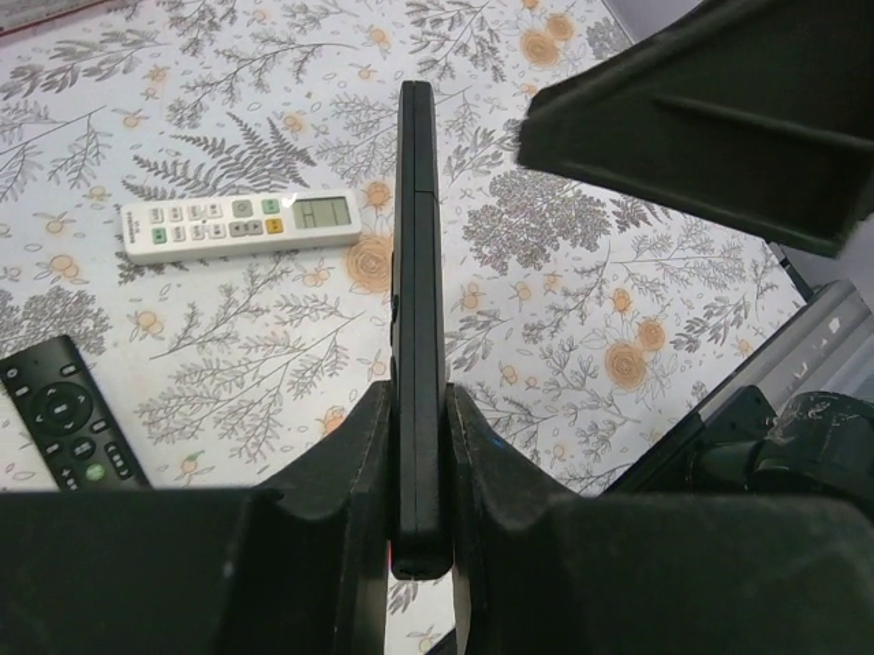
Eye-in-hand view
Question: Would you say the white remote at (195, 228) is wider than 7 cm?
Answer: No

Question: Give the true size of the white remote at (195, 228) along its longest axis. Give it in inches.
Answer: 5.7 in

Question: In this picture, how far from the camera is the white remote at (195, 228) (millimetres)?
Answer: 332 mm

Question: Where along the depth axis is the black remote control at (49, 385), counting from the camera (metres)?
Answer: 0.291 m

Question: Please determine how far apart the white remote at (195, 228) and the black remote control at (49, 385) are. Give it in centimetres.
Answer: 12.0 cm

